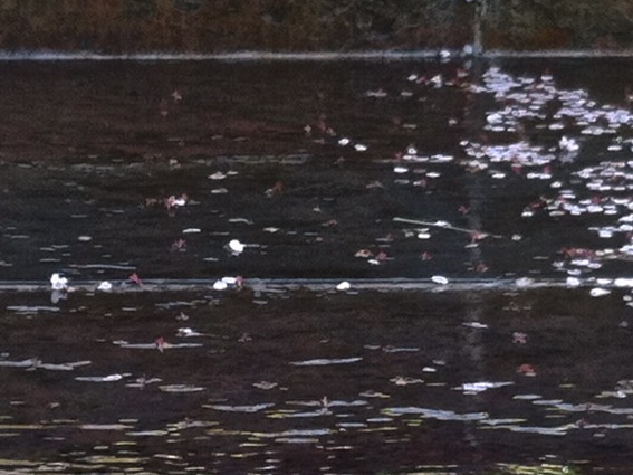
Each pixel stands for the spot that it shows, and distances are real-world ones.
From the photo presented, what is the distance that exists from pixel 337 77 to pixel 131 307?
2.60 meters

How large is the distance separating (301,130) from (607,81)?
1256mm

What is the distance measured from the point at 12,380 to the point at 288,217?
4.10 ft

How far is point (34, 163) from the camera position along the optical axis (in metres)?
4.64

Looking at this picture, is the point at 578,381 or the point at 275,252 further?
the point at 275,252

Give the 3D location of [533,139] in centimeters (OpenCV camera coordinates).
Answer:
(59, -27, 494)

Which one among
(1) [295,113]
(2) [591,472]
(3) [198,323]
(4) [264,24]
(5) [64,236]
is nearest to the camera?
(2) [591,472]

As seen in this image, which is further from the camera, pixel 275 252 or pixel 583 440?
pixel 275 252

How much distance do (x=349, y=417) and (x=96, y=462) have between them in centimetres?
43

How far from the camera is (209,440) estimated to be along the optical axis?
8.94 feet

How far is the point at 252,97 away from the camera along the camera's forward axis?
556 cm

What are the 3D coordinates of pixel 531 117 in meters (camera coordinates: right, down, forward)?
(0.62, -0.34, 5.23)

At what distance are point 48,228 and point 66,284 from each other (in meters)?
0.48

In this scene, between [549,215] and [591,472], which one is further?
[549,215]

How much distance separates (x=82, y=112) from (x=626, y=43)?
2.07m

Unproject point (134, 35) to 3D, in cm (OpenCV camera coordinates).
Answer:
(-64, -71, 626)

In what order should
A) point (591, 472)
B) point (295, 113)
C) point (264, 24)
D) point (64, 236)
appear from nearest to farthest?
point (591, 472)
point (64, 236)
point (295, 113)
point (264, 24)

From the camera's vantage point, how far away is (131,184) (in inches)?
175

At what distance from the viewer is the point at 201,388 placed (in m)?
2.97

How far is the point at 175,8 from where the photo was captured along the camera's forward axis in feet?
20.5

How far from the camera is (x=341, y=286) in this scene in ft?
11.7

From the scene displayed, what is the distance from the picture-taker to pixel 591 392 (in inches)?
116

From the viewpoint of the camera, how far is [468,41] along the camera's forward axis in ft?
20.8
